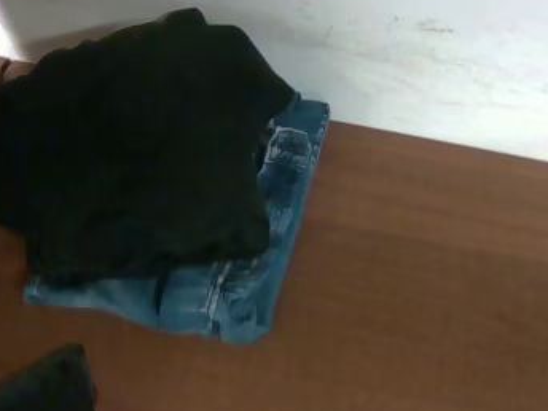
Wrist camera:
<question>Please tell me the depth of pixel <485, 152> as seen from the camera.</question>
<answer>About 64.3 cm.</answer>
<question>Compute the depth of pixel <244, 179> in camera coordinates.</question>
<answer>About 47.1 cm.</answer>
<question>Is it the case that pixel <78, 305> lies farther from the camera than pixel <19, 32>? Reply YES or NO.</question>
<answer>NO.</answer>
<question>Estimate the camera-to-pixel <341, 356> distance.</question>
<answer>About 51.0 cm.</answer>
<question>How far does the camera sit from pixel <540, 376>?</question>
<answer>About 49.3 cm.</answer>
